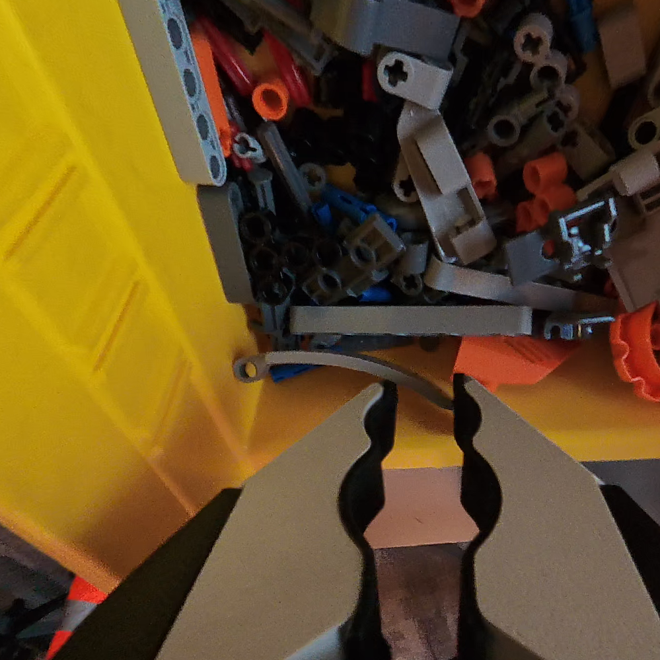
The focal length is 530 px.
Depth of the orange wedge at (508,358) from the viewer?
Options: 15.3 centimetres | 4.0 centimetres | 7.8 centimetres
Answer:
15.3 centimetres
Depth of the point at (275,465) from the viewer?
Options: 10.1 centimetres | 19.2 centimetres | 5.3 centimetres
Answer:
10.1 centimetres
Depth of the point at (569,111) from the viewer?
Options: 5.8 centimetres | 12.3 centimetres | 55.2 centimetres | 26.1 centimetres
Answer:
12.3 centimetres
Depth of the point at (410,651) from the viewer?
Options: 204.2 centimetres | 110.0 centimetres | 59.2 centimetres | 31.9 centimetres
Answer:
204.2 centimetres
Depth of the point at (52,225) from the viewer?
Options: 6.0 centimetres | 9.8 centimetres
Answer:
9.8 centimetres
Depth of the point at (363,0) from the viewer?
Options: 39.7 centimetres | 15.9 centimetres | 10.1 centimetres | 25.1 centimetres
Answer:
10.1 centimetres
